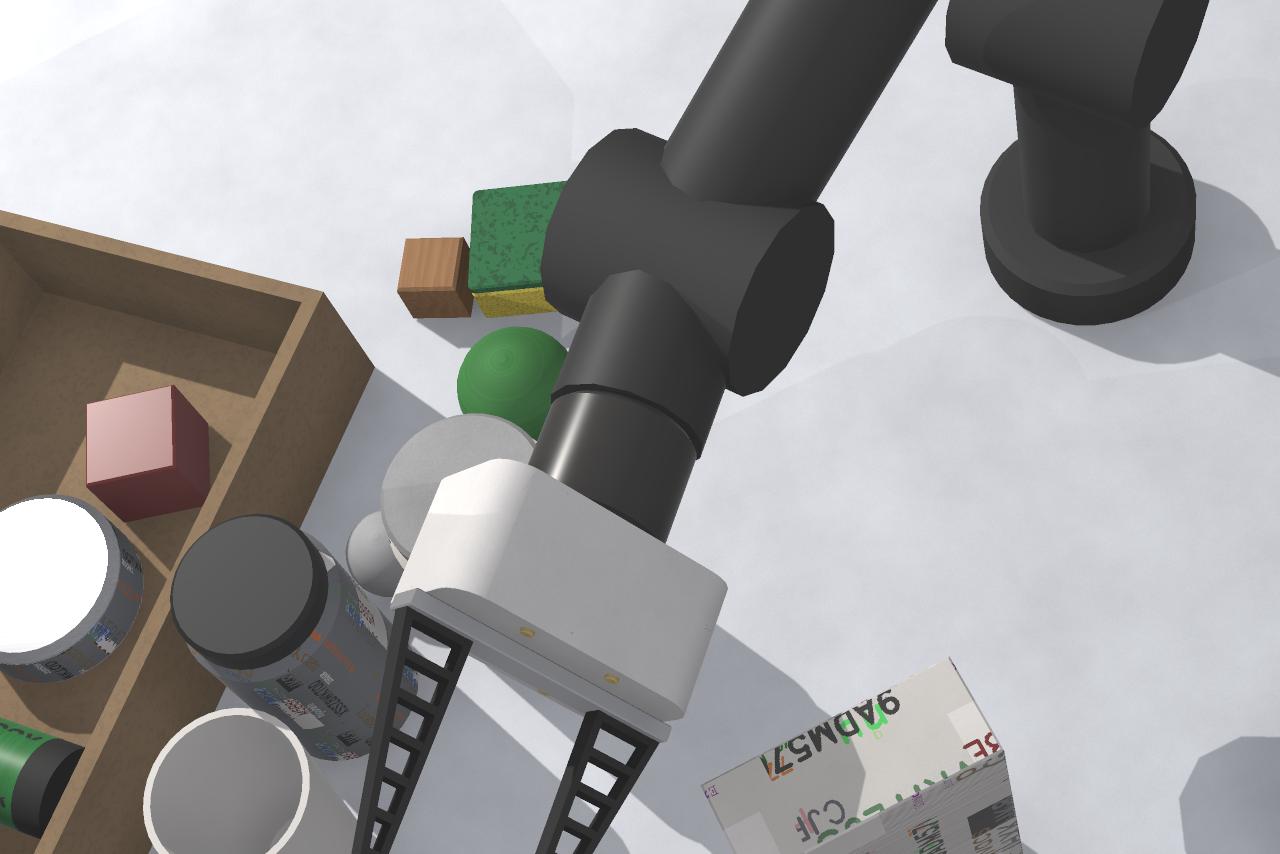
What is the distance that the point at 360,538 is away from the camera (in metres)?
0.950

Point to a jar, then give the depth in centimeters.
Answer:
[287, 631], 83.1 centimeters

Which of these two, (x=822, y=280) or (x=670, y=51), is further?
(x=670, y=51)

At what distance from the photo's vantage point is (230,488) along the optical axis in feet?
3.066

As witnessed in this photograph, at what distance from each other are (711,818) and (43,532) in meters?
0.342

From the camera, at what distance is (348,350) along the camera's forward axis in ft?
3.296

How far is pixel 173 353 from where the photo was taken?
1.059 m

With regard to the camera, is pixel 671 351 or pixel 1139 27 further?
pixel 1139 27

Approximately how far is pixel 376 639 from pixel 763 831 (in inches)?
10.19

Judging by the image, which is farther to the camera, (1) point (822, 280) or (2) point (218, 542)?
(2) point (218, 542)

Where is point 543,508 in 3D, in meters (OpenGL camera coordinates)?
(-0.031, -0.026, -0.674)

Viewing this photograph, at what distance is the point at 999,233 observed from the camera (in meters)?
0.954

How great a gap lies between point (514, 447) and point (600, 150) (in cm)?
16.1

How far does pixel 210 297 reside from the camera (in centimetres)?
100.8

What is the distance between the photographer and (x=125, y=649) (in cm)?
99.1

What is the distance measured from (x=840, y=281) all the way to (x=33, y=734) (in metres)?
0.424

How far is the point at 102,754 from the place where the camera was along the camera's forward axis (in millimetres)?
890

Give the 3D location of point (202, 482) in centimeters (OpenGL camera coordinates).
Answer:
(-20.9, -2.7, -100.9)
